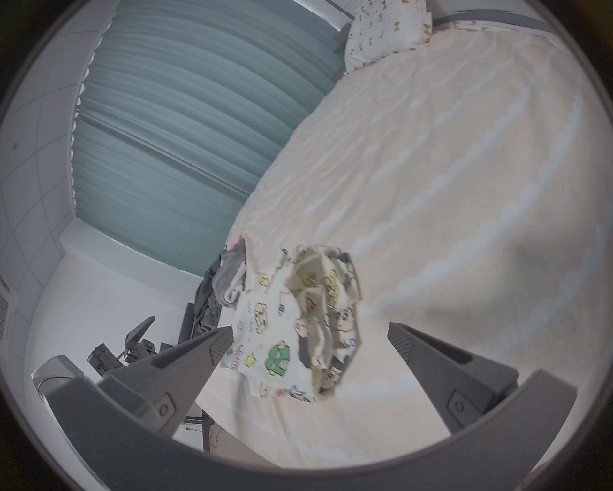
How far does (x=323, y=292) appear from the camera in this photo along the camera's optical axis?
190 mm

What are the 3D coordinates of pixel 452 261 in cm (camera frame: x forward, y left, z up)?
(10.8, -12.1, -1.3)

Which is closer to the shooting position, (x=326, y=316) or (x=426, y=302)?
(x=426, y=302)

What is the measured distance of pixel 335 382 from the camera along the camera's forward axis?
0.139 meters

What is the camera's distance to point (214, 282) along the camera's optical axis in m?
0.515

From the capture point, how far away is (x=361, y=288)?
173 mm

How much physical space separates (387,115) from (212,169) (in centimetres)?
160.0

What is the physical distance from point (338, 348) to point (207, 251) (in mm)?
2305

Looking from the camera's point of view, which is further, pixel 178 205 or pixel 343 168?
pixel 178 205

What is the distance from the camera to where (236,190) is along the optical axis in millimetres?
1544

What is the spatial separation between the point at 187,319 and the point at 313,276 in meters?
2.530

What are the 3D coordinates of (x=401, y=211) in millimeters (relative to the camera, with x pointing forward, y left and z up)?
(168, -107, 39)

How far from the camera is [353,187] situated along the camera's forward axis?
0.251 meters

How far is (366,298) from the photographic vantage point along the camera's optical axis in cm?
16.3

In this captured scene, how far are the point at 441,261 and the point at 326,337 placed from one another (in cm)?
13.1

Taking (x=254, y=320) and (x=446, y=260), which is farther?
(x=254, y=320)

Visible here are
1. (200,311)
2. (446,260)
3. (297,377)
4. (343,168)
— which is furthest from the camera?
(200,311)

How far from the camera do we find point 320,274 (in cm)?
20.2

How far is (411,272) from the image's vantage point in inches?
5.34

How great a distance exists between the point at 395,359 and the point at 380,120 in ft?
1.247

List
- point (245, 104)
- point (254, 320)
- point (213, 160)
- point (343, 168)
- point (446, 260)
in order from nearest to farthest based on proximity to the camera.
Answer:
point (446, 260)
point (254, 320)
point (343, 168)
point (245, 104)
point (213, 160)

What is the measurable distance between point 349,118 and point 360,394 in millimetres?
568

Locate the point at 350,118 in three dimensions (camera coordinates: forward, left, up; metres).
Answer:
(0.379, -0.123, 0.351)
